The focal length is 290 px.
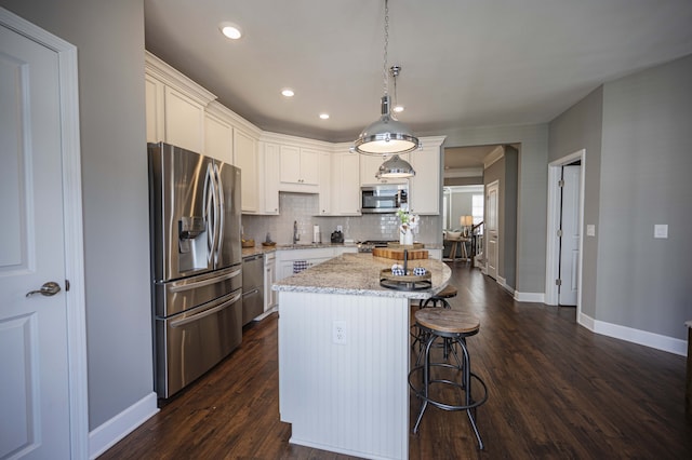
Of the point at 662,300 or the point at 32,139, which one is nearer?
the point at 32,139

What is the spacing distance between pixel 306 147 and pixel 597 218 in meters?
3.91

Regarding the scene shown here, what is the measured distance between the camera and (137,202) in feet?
6.02

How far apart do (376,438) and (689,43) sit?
4049mm

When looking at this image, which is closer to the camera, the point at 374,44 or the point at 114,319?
the point at 114,319

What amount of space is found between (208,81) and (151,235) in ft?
6.57

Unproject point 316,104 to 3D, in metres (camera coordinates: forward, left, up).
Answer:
(3.71, 0.38, 1.62)

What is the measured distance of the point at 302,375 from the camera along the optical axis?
1.65 metres

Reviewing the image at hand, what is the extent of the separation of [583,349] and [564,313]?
1.27m

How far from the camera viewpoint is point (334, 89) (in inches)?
129

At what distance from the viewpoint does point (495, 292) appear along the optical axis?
206 inches

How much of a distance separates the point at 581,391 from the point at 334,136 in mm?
4530

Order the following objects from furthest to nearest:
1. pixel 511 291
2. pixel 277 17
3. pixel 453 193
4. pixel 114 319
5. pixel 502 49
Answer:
pixel 453 193 > pixel 511 291 > pixel 502 49 > pixel 277 17 > pixel 114 319

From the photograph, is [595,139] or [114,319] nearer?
[114,319]

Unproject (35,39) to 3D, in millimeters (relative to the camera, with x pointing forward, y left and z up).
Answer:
(1327, 1430, 878)

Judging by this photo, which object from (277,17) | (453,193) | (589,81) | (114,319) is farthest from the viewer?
(453,193)

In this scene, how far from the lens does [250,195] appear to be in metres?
3.88

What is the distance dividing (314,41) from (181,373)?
9.12 ft

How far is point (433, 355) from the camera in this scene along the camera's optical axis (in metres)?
2.82

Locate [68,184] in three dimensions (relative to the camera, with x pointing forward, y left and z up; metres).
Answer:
(1.45, 1.39, 0.23)

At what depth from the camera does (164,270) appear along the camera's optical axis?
1.98 meters

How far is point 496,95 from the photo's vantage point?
11.3 feet

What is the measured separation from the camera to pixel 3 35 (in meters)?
1.23
